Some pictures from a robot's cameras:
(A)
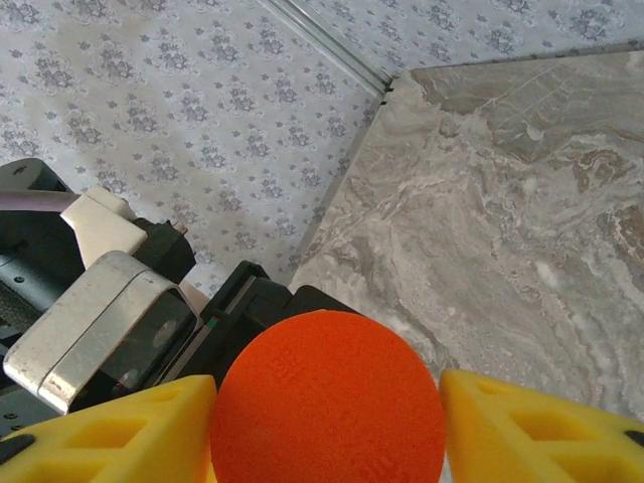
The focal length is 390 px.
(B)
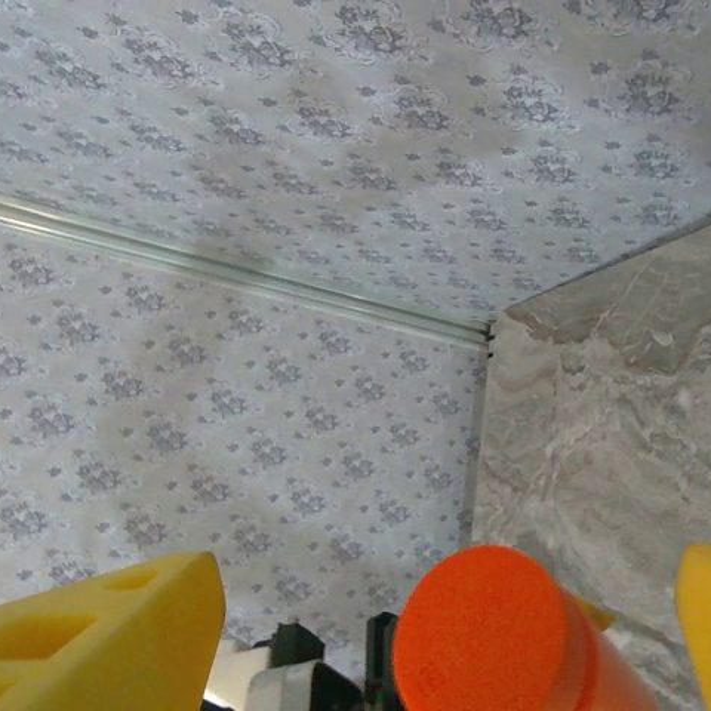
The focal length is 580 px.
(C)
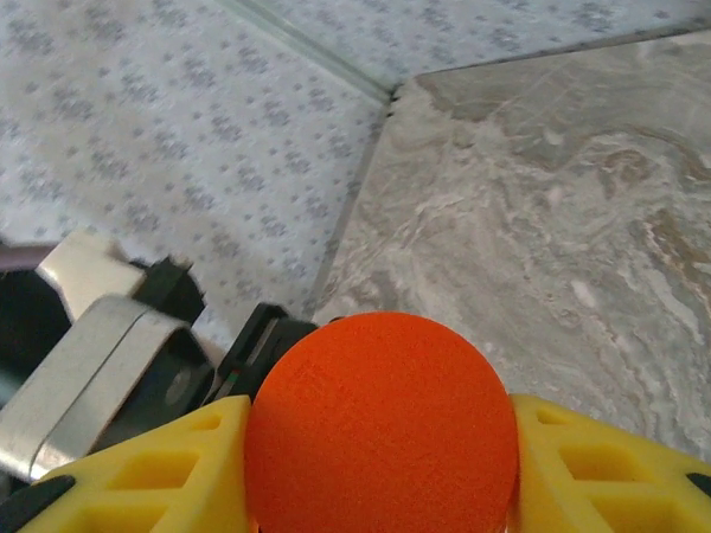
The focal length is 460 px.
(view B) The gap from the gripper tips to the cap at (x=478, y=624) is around 3 inches.
